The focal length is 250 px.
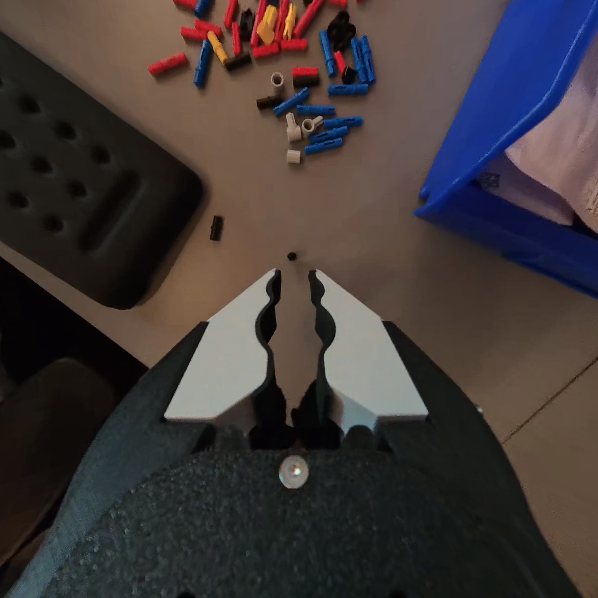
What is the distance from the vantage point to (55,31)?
150 millimetres

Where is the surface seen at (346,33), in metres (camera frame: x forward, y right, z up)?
(0.148, 0.028, 0.157)

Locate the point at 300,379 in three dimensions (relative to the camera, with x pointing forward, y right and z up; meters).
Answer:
(0.187, 0.001, -0.060)

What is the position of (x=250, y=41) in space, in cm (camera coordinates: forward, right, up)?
(14.8, -2.9, 15.2)

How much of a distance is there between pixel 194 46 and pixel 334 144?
10.2 cm

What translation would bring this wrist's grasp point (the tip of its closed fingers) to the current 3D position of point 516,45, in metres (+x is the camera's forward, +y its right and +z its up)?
(-0.047, 0.092, 0.091)

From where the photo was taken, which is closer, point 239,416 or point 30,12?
point 239,416

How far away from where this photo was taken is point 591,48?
0.09 metres

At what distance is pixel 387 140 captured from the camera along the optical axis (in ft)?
0.53

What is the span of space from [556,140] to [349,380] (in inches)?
5.31

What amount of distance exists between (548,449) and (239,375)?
266mm

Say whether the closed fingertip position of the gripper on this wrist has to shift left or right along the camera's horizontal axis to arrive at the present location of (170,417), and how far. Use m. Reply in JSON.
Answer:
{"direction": "left", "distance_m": 0.032}

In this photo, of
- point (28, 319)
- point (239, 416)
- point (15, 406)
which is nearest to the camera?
point (239, 416)

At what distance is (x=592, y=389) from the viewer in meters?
0.19

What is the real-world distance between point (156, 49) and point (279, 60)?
7.5cm

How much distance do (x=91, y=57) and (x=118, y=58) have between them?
16mm

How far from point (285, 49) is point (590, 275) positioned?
0.689 ft

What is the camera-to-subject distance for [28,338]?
0.820ft

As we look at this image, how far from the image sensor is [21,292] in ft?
0.79

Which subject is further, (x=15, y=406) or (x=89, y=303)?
(x=15, y=406)

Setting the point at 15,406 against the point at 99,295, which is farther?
the point at 15,406

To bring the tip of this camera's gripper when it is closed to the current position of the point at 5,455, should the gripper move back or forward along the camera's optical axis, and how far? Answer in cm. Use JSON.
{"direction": "forward", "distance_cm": 6.3}

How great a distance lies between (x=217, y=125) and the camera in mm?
159

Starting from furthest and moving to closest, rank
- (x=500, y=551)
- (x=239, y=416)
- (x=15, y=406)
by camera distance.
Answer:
(x=15, y=406) > (x=239, y=416) > (x=500, y=551)

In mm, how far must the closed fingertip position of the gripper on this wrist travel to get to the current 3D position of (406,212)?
86

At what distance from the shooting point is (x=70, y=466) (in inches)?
8.55

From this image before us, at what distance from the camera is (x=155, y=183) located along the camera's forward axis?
0.478 feet
